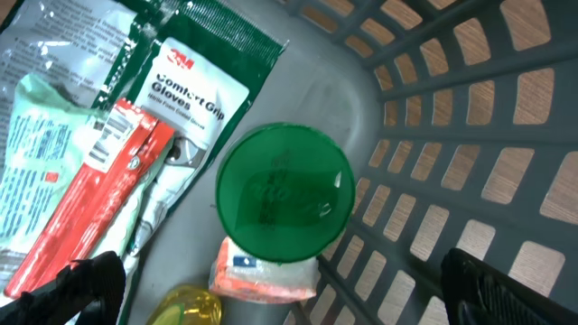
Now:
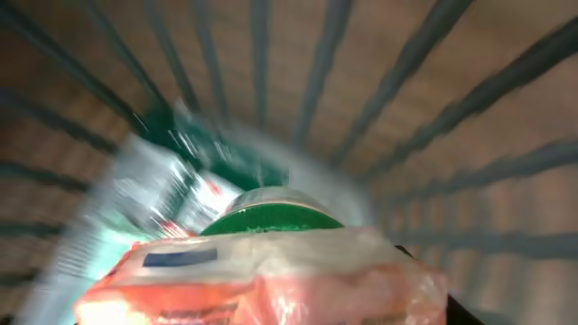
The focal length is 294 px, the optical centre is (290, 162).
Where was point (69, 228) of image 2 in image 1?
out of view
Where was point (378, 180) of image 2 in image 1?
[400, 64]
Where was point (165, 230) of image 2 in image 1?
[115, 110]
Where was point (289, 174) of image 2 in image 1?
[282, 50]
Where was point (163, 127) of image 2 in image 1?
out of view
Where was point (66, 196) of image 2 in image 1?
out of view
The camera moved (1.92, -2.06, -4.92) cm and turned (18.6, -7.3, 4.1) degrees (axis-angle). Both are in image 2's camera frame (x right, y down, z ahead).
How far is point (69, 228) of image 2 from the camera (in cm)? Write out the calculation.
Same point in image 1: out of view, so can't triangulate
Estimated depth ≈ 22.3 cm
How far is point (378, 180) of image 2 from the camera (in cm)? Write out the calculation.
Same point in image 1: (400, 64)
Lens distortion: small
Without the rotation = (400, 64) rotated by (-18.6, 7.3, -4.1) degrees = (433, 152)
Shift in x = 433 − 378 = 55 px
Pixels from centre = 433 − 290 = 143 px
Depth = (focal length × move right − pixels from centre × move ahead) ÷ shift = (294 × 1.92 − 143 × (-4.92)) ÷ 55 = (564.48 − (-703.56)) ÷ 55 = 1268.04 ÷ 55 = 23.1 cm
